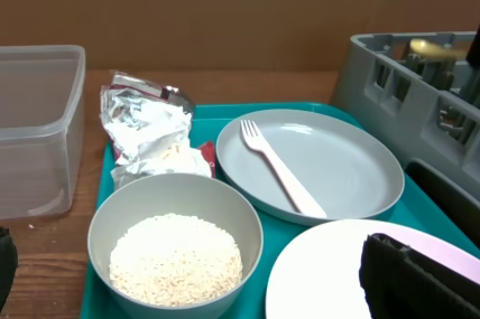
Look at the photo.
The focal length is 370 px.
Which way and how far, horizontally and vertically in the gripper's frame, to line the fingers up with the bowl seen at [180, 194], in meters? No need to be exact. In gripper coordinates, pointing the fingers straight at the bowl seen at [180, 194] calls for a shift of 0.01 m left and 0.12 m down.
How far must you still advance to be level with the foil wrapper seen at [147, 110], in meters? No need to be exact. Projected onto the approach axis, the distance from the fingertips to the foil wrapper seen at [147, 110] comes to 0.28 m.
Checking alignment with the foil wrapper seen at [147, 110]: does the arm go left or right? Relative to my fingers, the foil wrapper seen at [147, 110] is on my left.
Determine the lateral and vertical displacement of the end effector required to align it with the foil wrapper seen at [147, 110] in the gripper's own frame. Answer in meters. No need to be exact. In the end effector's frame, pointing the fingers straight at the foil wrapper seen at [147, 110] calls for a shift of 0.05 m left and 0.09 m down.
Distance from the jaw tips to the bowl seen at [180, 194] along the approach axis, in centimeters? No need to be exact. The forward distance from the fingertips along the approach axis to the bowl seen at [180, 194] is 17 cm.
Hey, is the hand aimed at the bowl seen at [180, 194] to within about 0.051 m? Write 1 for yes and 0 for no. 0
